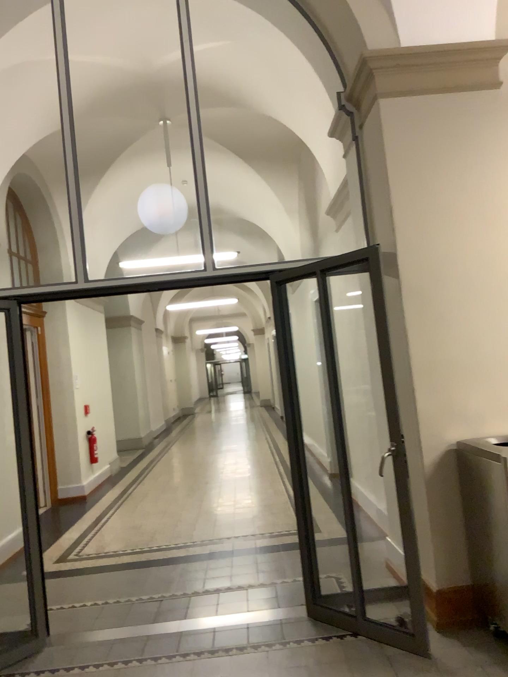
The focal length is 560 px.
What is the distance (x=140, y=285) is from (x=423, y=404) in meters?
1.90

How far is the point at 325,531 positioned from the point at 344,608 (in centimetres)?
135

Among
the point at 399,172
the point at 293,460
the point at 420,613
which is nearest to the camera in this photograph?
the point at 420,613

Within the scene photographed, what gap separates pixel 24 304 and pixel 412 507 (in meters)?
2.66

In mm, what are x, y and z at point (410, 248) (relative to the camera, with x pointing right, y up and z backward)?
(902, 474, -3240)

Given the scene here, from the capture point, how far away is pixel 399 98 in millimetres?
3283

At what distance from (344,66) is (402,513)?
2749 millimetres

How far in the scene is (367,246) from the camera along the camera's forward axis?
305 centimetres

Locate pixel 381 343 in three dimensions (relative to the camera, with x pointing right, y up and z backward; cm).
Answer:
(66, -7, -292)

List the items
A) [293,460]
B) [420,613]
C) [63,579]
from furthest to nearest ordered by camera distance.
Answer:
[63,579]
[293,460]
[420,613]

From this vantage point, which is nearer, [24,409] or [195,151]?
[24,409]

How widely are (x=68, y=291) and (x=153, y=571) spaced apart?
7.50ft

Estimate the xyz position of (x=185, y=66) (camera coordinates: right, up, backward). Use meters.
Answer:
(-0.45, 1.77, -3.77)

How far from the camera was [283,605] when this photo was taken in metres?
3.57

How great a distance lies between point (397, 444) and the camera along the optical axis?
2.84 meters

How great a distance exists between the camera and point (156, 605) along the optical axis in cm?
376

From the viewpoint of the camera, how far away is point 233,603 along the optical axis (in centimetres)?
368

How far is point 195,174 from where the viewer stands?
3709 millimetres

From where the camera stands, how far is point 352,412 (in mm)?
4133

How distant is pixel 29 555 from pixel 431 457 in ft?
8.09

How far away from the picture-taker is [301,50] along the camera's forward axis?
13.6ft

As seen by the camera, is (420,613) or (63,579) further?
(63,579)

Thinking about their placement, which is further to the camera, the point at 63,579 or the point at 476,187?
the point at 63,579
